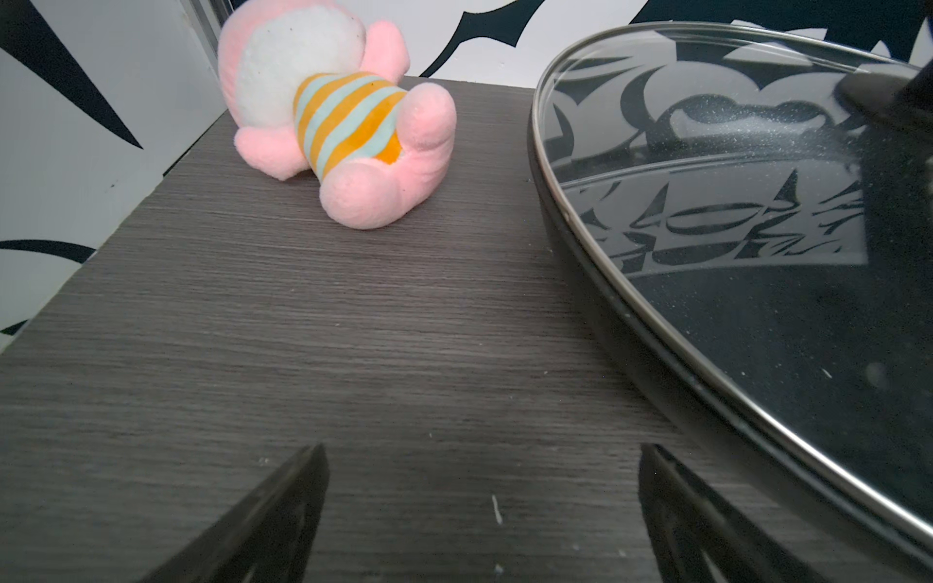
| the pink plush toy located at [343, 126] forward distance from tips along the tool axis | 14 cm |
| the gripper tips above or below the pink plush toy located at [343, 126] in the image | below |
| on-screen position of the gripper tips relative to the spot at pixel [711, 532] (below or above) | above |
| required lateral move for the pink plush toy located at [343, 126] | left |
